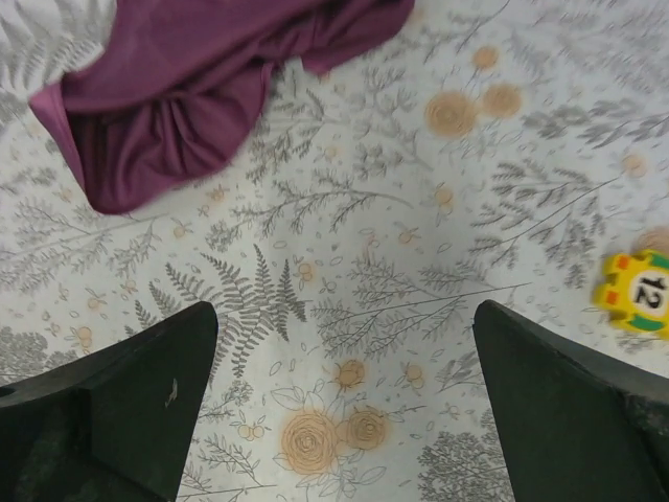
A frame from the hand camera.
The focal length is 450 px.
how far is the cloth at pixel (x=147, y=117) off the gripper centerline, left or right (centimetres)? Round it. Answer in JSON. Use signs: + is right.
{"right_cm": -16}
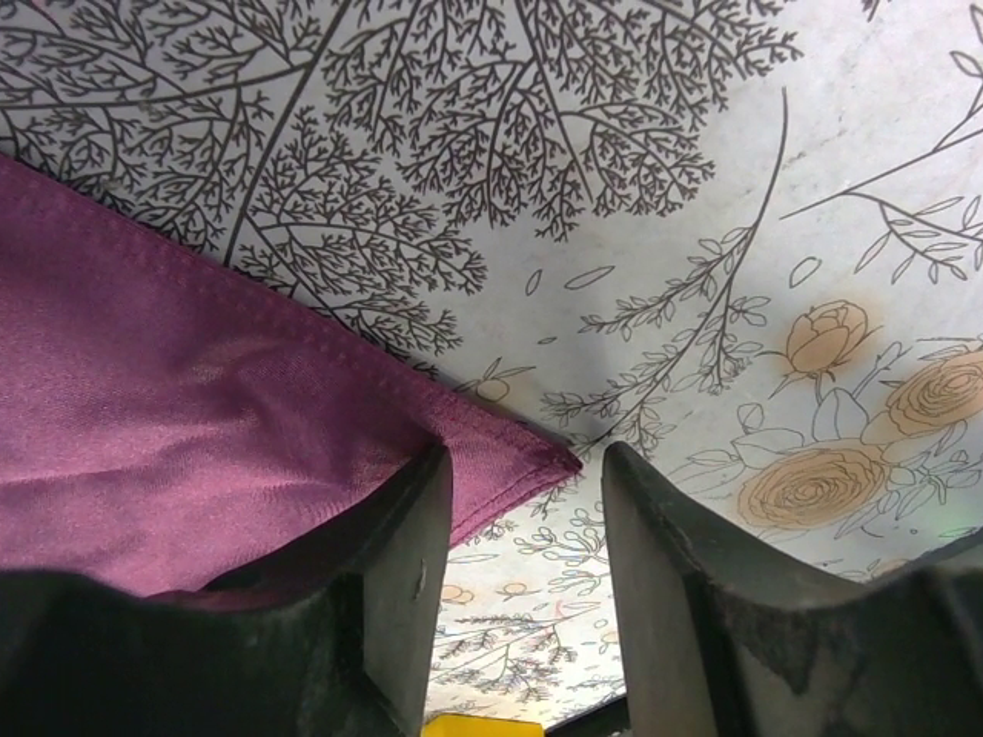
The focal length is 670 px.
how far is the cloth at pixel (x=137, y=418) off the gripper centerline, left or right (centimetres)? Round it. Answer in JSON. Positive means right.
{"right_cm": -8}
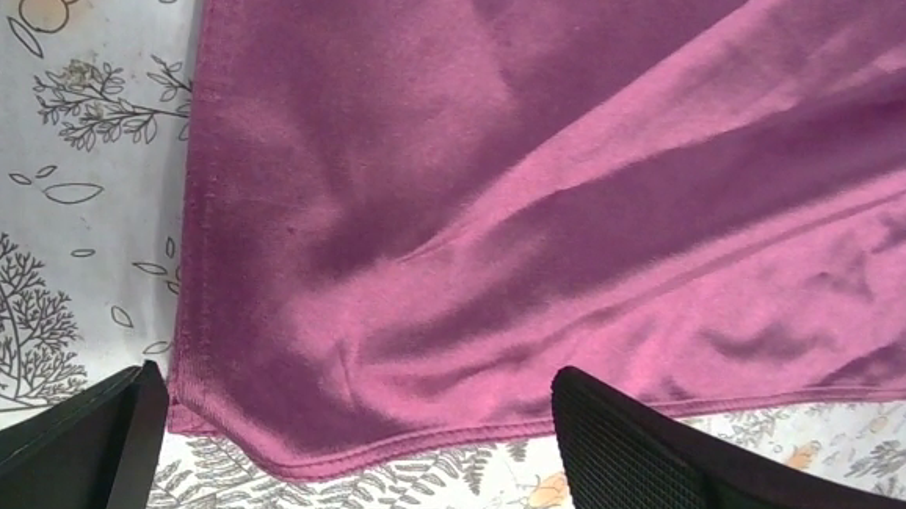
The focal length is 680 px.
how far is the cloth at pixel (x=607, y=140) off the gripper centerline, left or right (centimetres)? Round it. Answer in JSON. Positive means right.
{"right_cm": 7}
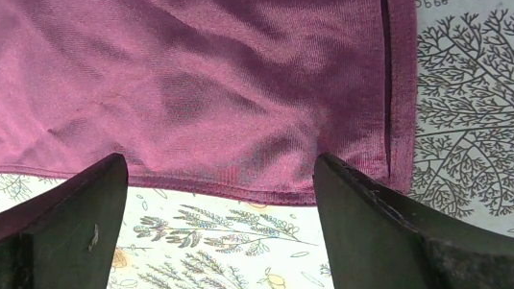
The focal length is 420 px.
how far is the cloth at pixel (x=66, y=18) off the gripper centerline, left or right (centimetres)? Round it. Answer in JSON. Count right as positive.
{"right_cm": -7}
